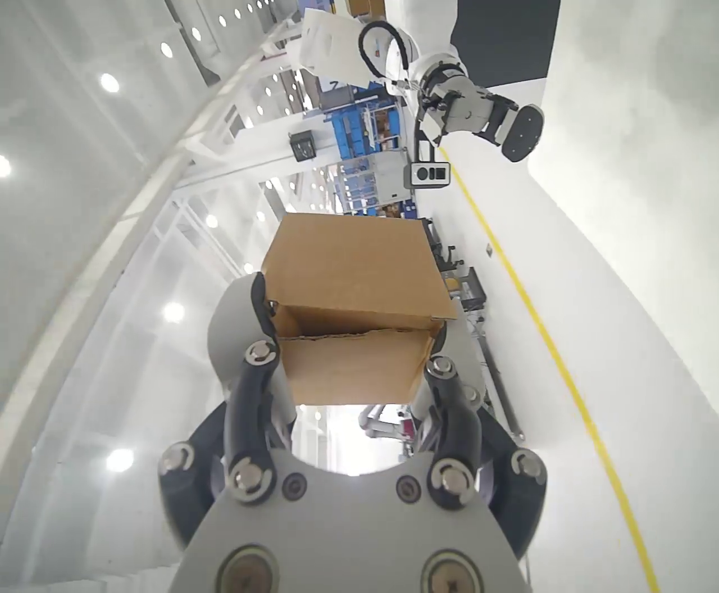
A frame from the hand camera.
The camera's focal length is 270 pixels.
What's the difference between how far the surface at x=126, y=206 is and how far the surface at x=515, y=438 is from the camera? (in feet) Use a full sentence.
In this image, the surface at x=126, y=206 is behind the surface at x=515, y=438 by roughly 10.1 ft.

Looking at this photo, is the carton located at x=353, y=270 or the surface at x=577, y=36 farther from where the picture was taken? Use a full sentence.
Comparing the surface at x=577, y=36 and the carton located at x=353, y=270, the more distant object is the surface at x=577, y=36.

The surface at x=313, y=142 and the surface at x=82, y=534: which is further from the camera? Use a full sentence.
Between the surface at x=313, y=142 and the surface at x=82, y=534, the one lying at greater depth is the surface at x=313, y=142.

At what distance from the camera does the surface at x=144, y=325 appear? (in feet) Use a full sentence.
Relative to the camera, the surface at x=144, y=325 sits at a depth of 18.9 ft.

